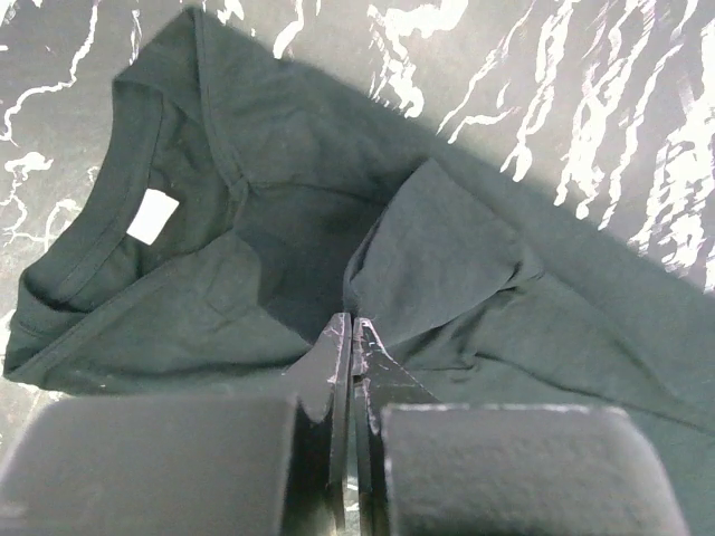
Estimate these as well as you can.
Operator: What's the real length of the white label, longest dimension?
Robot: around 1.3 inches
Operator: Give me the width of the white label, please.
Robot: around 0.7 inches
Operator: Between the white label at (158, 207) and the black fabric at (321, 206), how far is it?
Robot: around 4.2 inches
